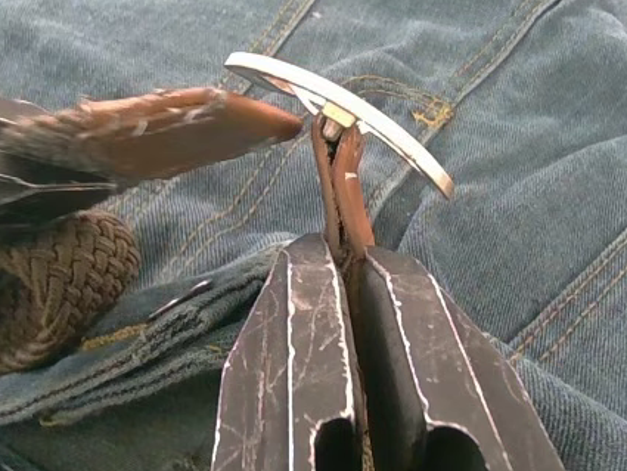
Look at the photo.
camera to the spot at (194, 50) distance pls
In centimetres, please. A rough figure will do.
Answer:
22 cm
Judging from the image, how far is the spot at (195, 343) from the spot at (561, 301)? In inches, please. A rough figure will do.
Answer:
4 in
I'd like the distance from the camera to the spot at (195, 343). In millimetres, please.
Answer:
126 mm
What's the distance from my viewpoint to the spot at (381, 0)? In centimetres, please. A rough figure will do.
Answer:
26 cm
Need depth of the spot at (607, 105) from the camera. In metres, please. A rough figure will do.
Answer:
0.22 m
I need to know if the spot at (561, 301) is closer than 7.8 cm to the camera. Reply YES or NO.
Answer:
NO
